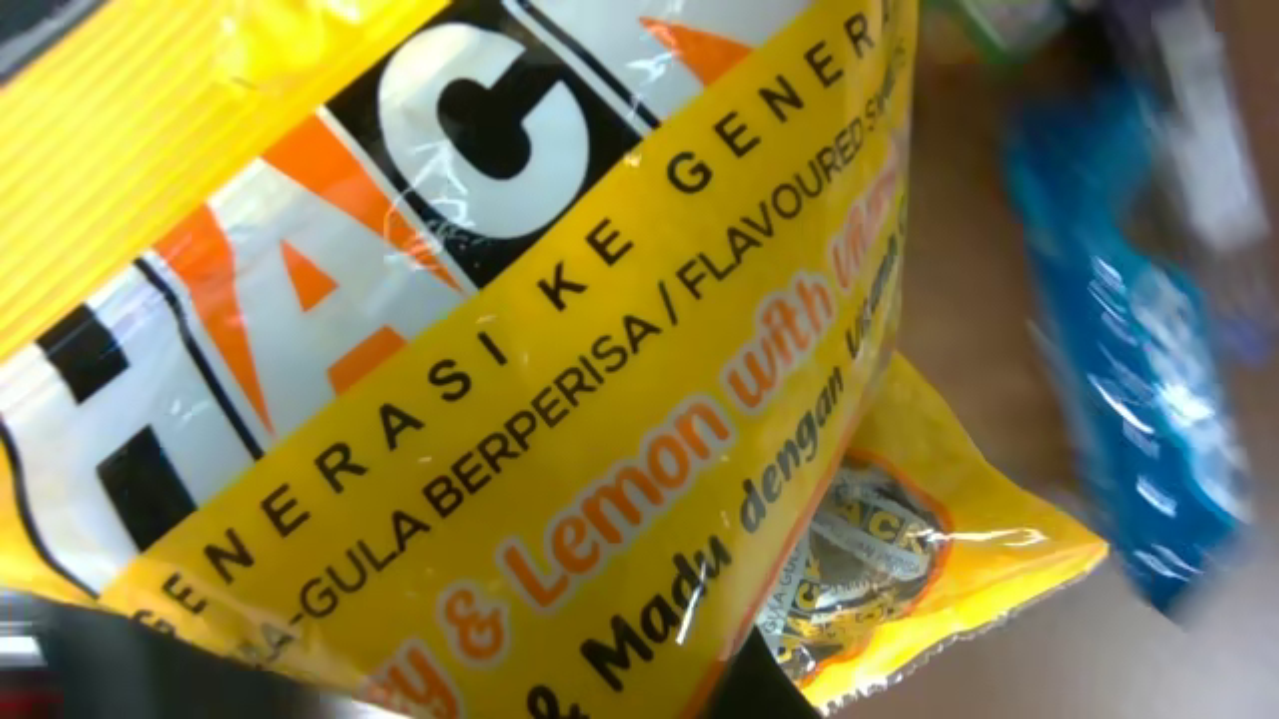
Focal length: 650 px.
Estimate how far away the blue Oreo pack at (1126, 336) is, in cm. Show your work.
True span ≈ 17.5 cm
Edges: (1061, 106), (1196, 578)
Span in the image = √((1196 − 1061)² + (578 − 106)²) = 491 px
Distance = focal length × true span / span in the image = 650 × 17.5 / 491 = 23.2 cm
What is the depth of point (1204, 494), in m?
0.224
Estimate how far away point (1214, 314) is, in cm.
24.0
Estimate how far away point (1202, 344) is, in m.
0.235
